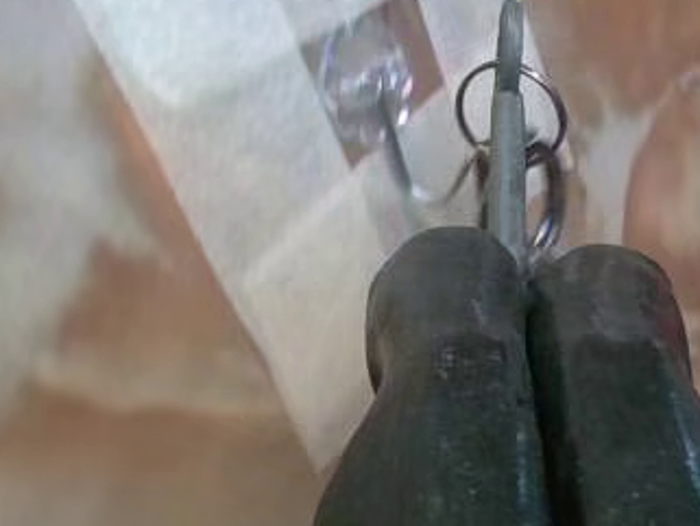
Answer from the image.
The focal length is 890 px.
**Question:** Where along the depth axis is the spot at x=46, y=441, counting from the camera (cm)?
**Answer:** Seen from the camera, the spot at x=46, y=441 lies at a depth of 14cm.

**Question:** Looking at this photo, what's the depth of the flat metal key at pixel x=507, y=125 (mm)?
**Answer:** The flat metal key at pixel x=507, y=125 sits 147mm from the camera.

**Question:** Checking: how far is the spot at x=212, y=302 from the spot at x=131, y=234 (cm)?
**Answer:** As the crow flies, the spot at x=212, y=302 to the spot at x=131, y=234 is 2cm.

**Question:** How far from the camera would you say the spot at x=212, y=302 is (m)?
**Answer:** The spot at x=212, y=302 is at a depth of 0.15m.

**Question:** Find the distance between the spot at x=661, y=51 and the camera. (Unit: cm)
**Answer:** Looking through the camera, the spot at x=661, y=51 is about 25cm away.

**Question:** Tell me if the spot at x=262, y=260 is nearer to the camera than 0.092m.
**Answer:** no

